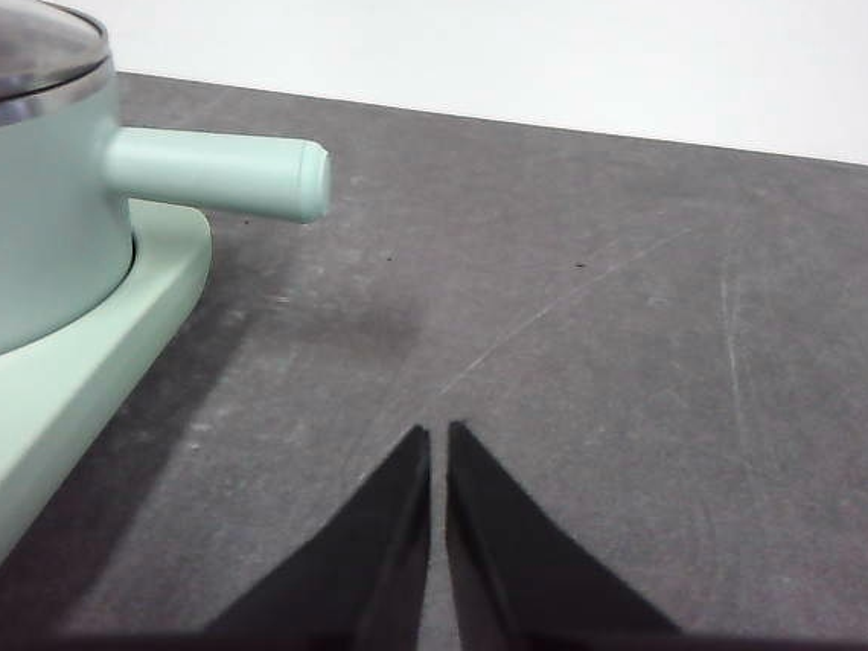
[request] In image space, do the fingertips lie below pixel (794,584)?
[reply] No.
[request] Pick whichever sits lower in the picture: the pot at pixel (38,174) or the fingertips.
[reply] The fingertips.
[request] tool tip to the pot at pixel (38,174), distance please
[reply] 18.1 cm.
